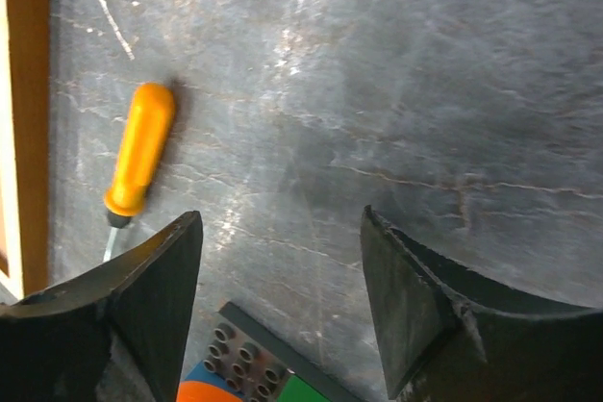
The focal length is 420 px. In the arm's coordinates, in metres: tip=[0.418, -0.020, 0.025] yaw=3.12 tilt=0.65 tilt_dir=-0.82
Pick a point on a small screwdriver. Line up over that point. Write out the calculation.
Small screwdriver: at (151, 115)
Spot straight below the gripper: (304, 197)
Gap right in the picture ≈ -0.066 m
Gap up in the picture ≈ 0.028 m
Picture right, in the arm's axes = (cos(yaw), sin(yaw)) = (cos(3.12), sin(3.12)) = (-1.000, 0.022)
Picture up, in the arm's axes = (-sin(yaw), cos(yaw)) = (-0.022, -1.000)
Move = gap right × picture right + gap up × picture up = -0.066 × (-1.000, 0.022) + 0.028 × (-0.022, -1.000) = (0.065, -0.029) m
Target = tip + move = (0.418, -0.020) + (0.065, -0.029) = (0.483, -0.049) m
Distance to move = √(0.065² + (-0.029)²) = 0.071 m
Lined up to begin with (within 0.02 m)? 0.071 ≥ 0.02, so no
